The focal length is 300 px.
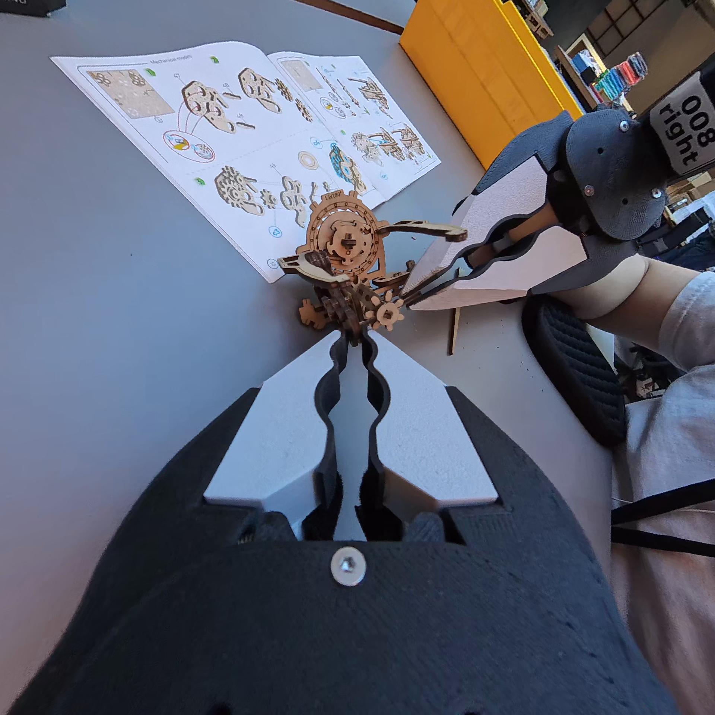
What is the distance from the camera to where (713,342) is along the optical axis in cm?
31.3

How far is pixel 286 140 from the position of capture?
0.21 metres

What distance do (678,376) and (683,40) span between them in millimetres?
5975

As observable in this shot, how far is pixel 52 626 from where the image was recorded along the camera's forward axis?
3.35 inches

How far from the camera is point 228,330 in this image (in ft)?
0.47

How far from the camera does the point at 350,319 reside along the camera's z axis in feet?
0.47

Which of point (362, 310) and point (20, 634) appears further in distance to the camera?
point (362, 310)

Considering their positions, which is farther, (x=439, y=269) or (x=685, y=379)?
(x=685, y=379)

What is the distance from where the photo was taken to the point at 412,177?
30.0cm

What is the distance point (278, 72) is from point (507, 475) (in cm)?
31.5

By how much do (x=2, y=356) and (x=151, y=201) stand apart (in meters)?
0.09

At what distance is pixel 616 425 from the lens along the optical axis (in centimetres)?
33.0

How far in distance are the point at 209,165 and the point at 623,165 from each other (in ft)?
0.75

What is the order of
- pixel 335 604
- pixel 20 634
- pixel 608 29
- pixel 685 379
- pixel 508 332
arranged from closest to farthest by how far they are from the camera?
pixel 335 604 < pixel 20 634 < pixel 508 332 < pixel 685 379 < pixel 608 29

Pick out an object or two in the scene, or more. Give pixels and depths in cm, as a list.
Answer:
- yellow bin [483, 77]: 37.9 cm
- wooden model [342, 247]: 16.4 cm
- grey table [116, 348]: 11.6 cm
- open instruction booklet [232, 127]: 18.6 cm
- thin wooden stick [454, 329]: 24.7 cm

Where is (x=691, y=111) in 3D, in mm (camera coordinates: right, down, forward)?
(158, -116, 142)

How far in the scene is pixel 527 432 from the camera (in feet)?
0.85

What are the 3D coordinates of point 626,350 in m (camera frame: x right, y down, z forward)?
(2.510, -0.061, 2.802)
